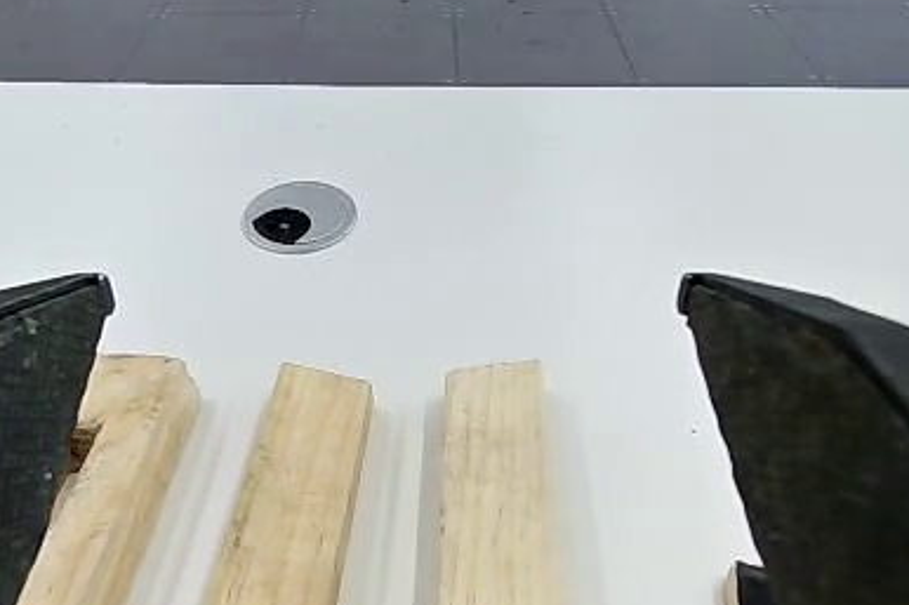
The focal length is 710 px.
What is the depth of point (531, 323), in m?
0.305
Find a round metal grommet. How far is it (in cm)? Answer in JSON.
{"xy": [302, 217], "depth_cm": 36.2}
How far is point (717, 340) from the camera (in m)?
0.091
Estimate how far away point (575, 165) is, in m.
0.390
